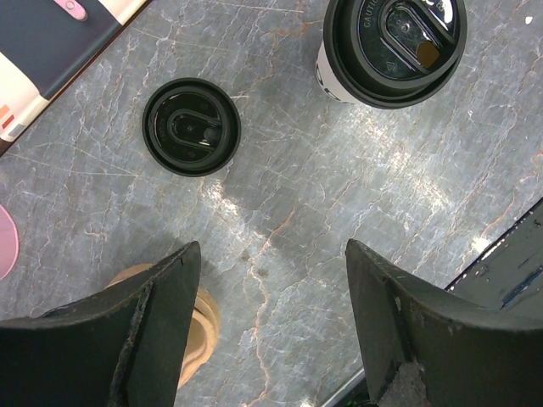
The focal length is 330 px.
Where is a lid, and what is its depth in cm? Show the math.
Position in the image: (191, 125)
Endpoints: (191, 78), (191, 175)
Size in the image = 175 - 78 = 97 px
True size ≈ 8.7 cm
Depth = focal length × true size / size in the image = 330 × 8.7 / 97 = 29.6 cm
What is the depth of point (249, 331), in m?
0.356
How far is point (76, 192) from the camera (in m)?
0.315
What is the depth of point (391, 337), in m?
0.090
